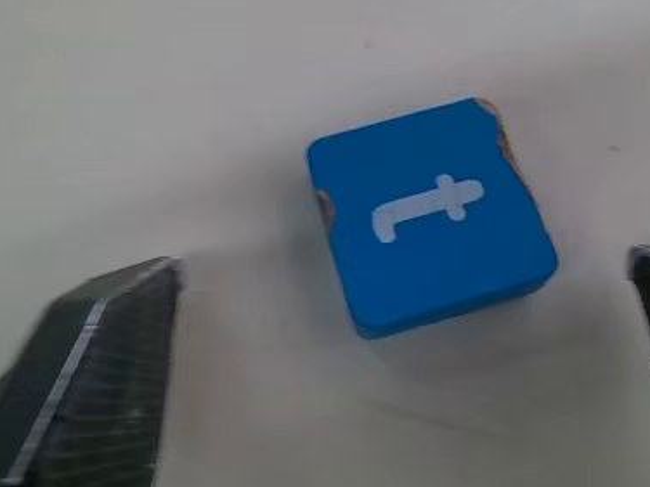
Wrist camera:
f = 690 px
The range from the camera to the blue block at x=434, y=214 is 10.0 cm.
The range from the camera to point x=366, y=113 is 12.2 cm.
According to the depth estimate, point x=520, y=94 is 12.1 cm from the camera.
